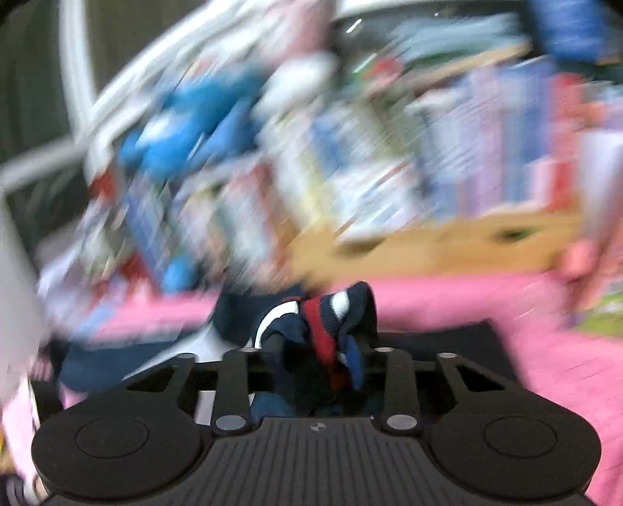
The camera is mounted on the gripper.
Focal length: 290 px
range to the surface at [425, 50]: 32.1 cm
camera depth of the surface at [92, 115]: 62.8 cm
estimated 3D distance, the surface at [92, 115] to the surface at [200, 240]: 64.7 cm
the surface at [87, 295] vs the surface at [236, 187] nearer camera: the surface at [236, 187]
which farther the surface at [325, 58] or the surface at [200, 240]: the surface at [200, 240]
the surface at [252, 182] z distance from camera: 45.4 cm
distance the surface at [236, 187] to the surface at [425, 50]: 38.5 cm
